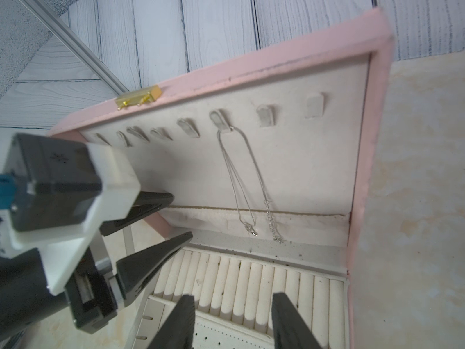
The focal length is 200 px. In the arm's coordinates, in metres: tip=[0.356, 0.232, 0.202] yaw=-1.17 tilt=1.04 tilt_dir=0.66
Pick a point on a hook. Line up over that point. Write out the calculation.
Hook: pixel (219, 119)
Going straight down, the gripper lands at: (293, 302)
Gap right in the picture ≈ 0.003 m
Gap up in the picture ≈ 0.084 m
Picture right, in the arm's axes = (cos(yaw), sin(yaw)) = (cos(-1.17), sin(-1.17)) = (0.390, -0.921)
Picture up, in the arm's axes = (-sin(yaw), cos(yaw)) = (0.921, 0.390)
Move = gap right * picture right + gap up * picture up = 0.003 * (0.390, -0.921) + 0.084 * (0.921, 0.390) = (0.079, 0.030) m
Goal = tip + move = (0.356, 0.232) + (0.079, 0.030) = (0.435, 0.262) m
Distance to move = sqrt(0.079^2 + 0.030^2) = 0.085 m
Lined up already (within 0.02 m)? 0.085 >= 0.02, so no
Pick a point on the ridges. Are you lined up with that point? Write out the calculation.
Ridges: pixel (257, 287)
Going straight down, the gripper lands at: (293, 302)
Gap right in the picture ≈ -0.026 m
Gap up in the picture ≈ 0.012 m
Picture right, in the arm's axes = (cos(yaw), sin(yaw)) = (cos(-1.17), sin(-1.17)) = (0.390, -0.921)
Picture up, in the arm's axes = (-sin(yaw), cos(yaw)) = (0.921, 0.390)
Move = gap right * picture right + gap up * picture up = -0.026 * (0.390, -0.921) + 0.012 * (0.921, 0.390) = (0.001, 0.029) m
Goal = tip + move = (0.356, 0.232) + (0.001, 0.029) = (0.357, 0.261) m
Distance to move = sqrt(0.001^2 + 0.029^2) = 0.029 m
Lined up (within 0.02 m)? 0.029 >= 0.02, so no
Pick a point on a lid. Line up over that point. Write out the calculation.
Lid: pixel (303, 157)
Going straight down, the gripper lands at: (293, 302)
Gap right in the picture ≈ 0.044 m
Gap up in the picture ≈ 0.069 m
Picture right, in the arm's axes = (cos(yaw), sin(yaw)) = (cos(-1.17), sin(-1.17)) = (0.390, -0.921)
Picture up, in the arm's axes = (-sin(yaw), cos(yaw)) = (0.921, 0.390)
Move = gap right * picture right + gap up * picture up = 0.044 * (0.390, -0.921) + 0.069 * (0.921, 0.390) = (0.081, -0.014) m
Goal = tip + move = (0.356, 0.232) + (0.081, -0.014) = (0.437, 0.218) m
Distance to move = sqrt(0.081^2 + (-0.014)^2) = 0.082 m
Lined up already (within 0.02 m)? 0.082 >= 0.02, so no
